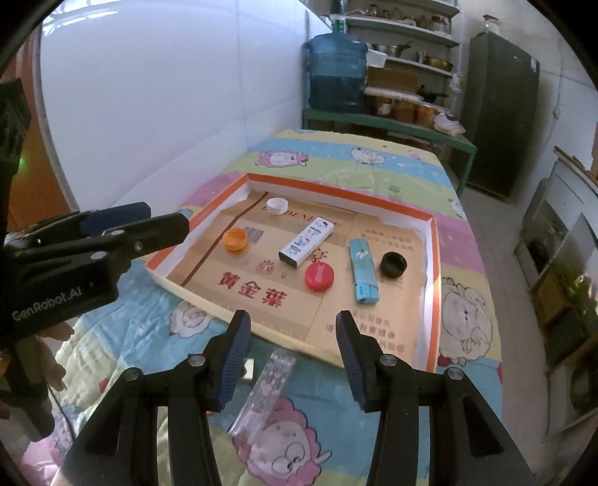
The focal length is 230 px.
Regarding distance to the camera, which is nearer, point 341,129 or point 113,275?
point 113,275

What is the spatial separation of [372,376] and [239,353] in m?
0.058

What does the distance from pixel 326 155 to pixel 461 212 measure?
1.049ft

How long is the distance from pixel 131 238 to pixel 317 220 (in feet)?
0.742

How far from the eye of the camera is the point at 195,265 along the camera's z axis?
260 millimetres

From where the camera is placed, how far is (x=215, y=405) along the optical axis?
61mm

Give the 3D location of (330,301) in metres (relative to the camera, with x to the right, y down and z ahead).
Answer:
(0.035, 0.046, 0.225)

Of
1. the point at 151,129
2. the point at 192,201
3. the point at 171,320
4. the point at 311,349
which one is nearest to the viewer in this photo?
the point at 311,349

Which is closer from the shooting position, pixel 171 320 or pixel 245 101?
pixel 171 320

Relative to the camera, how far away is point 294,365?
0.180 m

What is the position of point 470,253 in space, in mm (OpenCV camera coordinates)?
(262, -2, 272)

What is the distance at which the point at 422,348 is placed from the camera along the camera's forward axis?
0.177 m

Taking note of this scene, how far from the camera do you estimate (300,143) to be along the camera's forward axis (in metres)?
0.565

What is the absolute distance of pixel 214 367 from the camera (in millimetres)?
74

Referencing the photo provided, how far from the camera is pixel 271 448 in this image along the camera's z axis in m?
0.131

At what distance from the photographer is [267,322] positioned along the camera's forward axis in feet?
0.692

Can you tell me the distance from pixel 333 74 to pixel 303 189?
82.3 centimetres

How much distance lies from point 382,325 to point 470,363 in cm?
11.0

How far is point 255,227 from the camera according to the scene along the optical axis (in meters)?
0.297

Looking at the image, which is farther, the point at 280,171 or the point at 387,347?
the point at 280,171

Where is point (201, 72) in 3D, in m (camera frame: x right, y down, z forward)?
(-0.175, -0.343, 0.305)

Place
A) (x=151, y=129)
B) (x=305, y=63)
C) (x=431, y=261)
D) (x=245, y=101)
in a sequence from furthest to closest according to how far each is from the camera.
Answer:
1. (x=305, y=63)
2. (x=245, y=101)
3. (x=151, y=129)
4. (x=431, y=261)

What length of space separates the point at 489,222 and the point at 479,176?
57.6 centimetres
